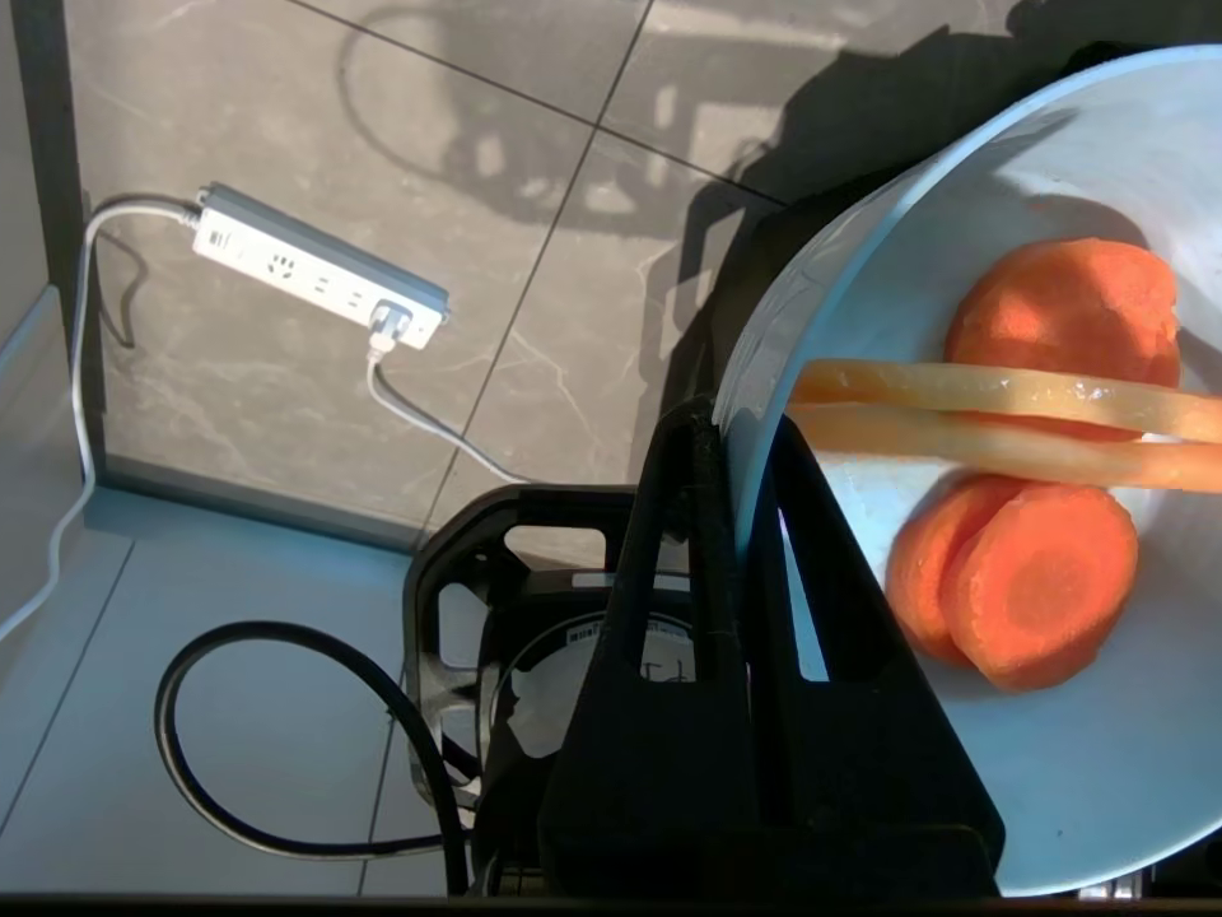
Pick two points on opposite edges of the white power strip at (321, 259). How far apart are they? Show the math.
Actual size ≈ 6.7 cm
Opposite edges: (303, 300), (332, 237)
Size in pixels = sqrt((332 - 303)^2 + (300 - 237)^2) = 69 px
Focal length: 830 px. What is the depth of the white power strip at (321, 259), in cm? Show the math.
Depth = focal length * actual size / size in pixels = 830 * 6.7 / 69 = 80.6 cm
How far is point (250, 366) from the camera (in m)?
0.880
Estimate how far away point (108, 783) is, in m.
0.827
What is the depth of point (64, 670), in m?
0.867
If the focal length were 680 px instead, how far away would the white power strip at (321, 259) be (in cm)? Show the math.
Depth = focal length * actual size / size in pixels = 680 * 6.7 / 69 = 66.0 cm
